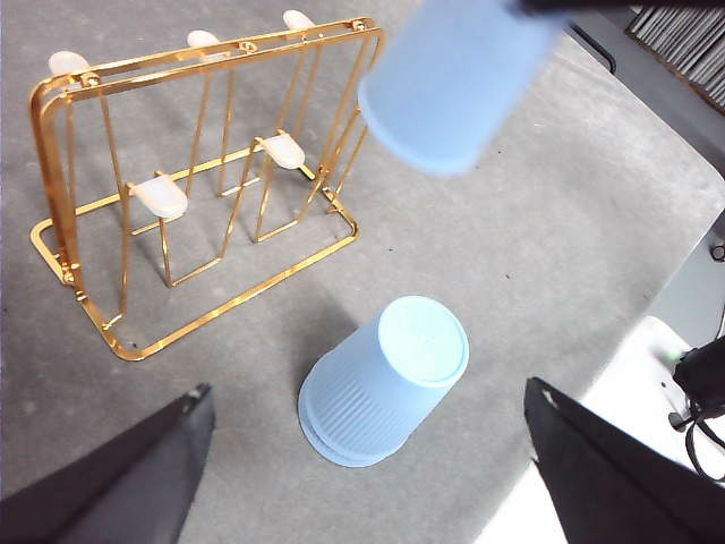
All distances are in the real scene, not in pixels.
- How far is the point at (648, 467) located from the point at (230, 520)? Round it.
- 30 cm
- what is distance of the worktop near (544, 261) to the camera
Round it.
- 56 cm
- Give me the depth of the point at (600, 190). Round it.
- 68 cm
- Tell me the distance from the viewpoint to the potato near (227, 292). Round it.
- not in view
